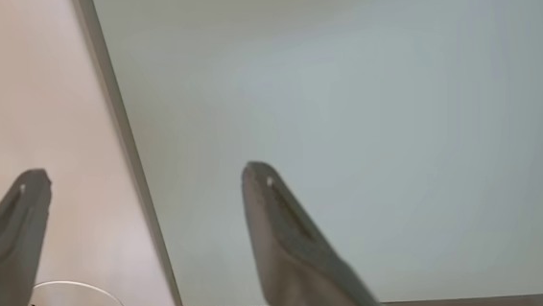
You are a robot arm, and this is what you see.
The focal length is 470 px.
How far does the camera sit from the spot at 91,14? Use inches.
The spot at 91,14 is at a depth of 10.6 inches.
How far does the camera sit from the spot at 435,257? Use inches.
The spot at 435,257 is at a depth of 18.5 inches.
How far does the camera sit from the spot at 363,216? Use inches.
The spot at 363,216 is at a depth of 16.5 inches.
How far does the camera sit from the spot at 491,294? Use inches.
The spot at 491,294 is at a depth of 20.4 inches.
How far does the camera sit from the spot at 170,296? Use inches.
The spot at 170,296 is at a depth of 19.3 inches.
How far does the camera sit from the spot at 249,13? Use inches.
The spot at 249,13 is at a depth of 11.1 inches.
